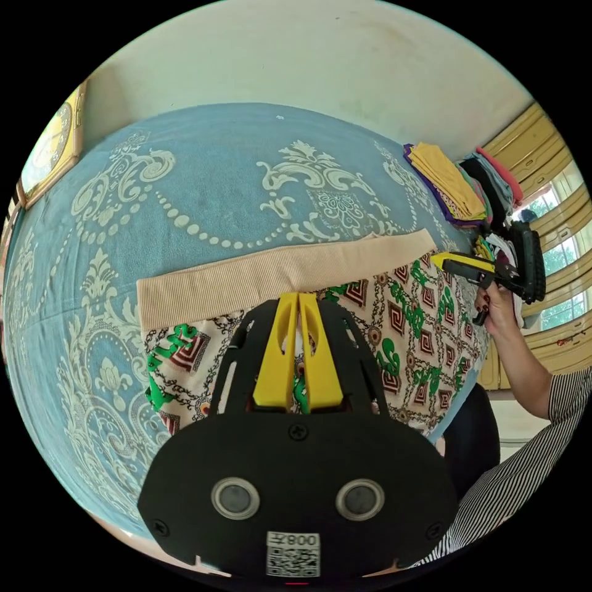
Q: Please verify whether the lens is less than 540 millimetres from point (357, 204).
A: Yes
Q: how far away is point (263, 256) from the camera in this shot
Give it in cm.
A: 25.4 centimetres
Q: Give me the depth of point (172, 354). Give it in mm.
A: 177 millimetres
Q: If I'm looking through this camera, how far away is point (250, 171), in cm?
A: 30.3 centimetres
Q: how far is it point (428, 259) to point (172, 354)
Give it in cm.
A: 59.2 centimetres
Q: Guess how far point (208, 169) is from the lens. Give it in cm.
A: 27.4 centimetres
